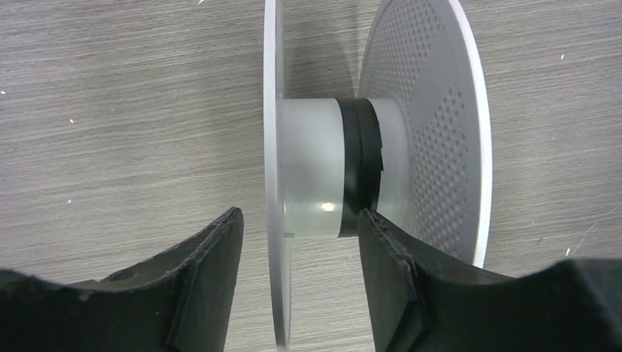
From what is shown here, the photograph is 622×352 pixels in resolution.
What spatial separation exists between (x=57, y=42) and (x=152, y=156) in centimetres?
11.4

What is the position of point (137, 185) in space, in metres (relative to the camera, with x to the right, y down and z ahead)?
(-0.156, 0.008, 0.284)

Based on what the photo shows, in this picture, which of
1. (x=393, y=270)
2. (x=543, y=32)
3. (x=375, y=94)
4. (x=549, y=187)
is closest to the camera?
(x=393, y=270)

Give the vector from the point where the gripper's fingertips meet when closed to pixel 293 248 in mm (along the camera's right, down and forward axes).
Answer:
(-14, 51, 157)

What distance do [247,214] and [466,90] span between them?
0.761 ft

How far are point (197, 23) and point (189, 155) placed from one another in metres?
0.110

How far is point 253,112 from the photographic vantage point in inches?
10.81

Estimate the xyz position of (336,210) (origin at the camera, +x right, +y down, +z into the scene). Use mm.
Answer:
(12, 16, 153)

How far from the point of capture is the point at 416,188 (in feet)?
0.453

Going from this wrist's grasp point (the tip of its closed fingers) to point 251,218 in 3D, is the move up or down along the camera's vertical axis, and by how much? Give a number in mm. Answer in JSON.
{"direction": "down", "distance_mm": 21}

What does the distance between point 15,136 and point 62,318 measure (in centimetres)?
31.9

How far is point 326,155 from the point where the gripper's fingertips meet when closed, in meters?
0.030

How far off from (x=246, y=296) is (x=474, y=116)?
0.284 metres

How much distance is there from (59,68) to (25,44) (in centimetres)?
2.9

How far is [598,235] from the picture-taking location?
1.056 feet

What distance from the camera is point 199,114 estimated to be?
0.894 feet

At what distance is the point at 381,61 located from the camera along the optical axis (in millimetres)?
180

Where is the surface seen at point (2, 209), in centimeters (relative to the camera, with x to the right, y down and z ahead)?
(-27.7, 2.9, 28.2)

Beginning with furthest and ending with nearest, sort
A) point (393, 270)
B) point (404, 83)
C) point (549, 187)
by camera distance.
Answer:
1. point (549, 187)
2. point (404, 83)
3. point (393, 270)

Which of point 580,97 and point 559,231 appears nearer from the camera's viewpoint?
point 580,97

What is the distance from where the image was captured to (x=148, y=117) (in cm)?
27.1

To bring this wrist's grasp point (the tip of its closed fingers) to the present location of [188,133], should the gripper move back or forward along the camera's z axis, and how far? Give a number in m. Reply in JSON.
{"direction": "forward", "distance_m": 0.126}

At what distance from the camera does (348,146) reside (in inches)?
5.82

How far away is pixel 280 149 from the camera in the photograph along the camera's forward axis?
0.315ft

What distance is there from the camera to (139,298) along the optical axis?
0.055 m

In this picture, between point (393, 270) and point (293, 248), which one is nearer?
point (393, 270)

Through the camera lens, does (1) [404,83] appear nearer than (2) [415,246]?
No
